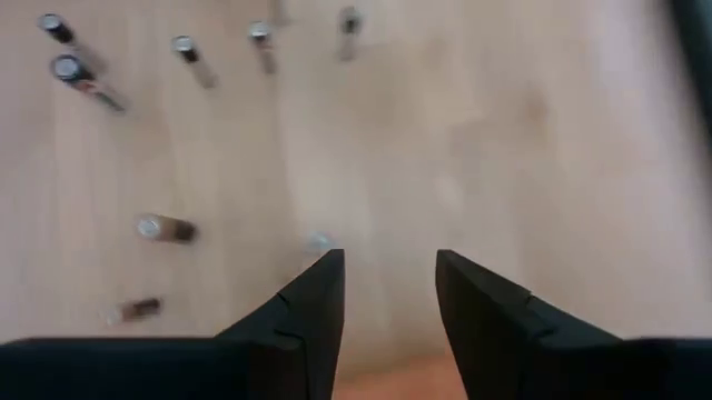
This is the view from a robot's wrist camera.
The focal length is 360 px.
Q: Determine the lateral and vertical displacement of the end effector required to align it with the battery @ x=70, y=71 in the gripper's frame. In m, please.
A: Shift 0.148 m left and 0.054 m up.
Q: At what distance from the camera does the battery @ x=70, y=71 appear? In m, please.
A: About 0.170 m from the camera.
